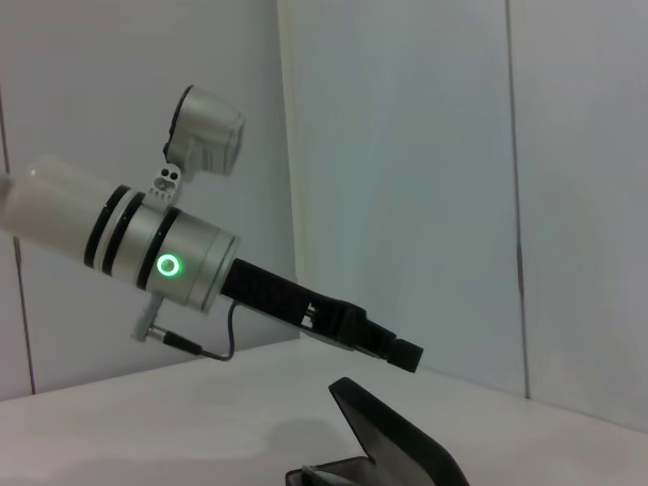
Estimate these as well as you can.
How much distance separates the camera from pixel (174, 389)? 75.9 centimetres.
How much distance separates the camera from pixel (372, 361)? 82.8 centimetres.
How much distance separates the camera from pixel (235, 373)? 80.7 centimetres.
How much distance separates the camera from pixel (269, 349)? 92.4 centimetres.
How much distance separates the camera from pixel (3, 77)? 73.1 centimetres.
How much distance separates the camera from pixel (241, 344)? 93.2 centimetres.
